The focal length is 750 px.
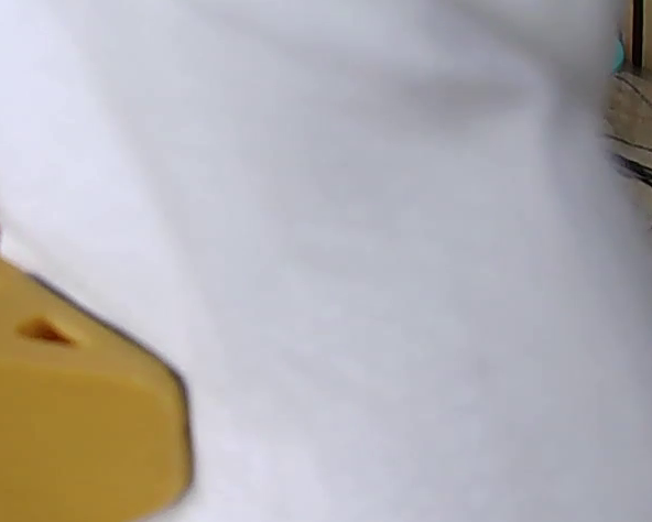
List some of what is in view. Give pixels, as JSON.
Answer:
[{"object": "napkin", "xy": [332, 194]}]

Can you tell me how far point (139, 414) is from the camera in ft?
0.21

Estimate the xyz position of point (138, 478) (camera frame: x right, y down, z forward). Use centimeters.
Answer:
(-1.7, 2.1, 6.7)

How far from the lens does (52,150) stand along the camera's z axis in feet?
0.21

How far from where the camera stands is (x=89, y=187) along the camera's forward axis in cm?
6.5

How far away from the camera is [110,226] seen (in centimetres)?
6.6

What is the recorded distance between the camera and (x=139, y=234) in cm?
6.4

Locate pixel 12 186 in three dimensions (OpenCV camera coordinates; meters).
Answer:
(-0.031, -0.007, 0.070)

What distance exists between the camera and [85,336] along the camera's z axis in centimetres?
6.8

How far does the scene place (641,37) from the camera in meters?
0.58

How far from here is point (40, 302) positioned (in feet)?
0.23
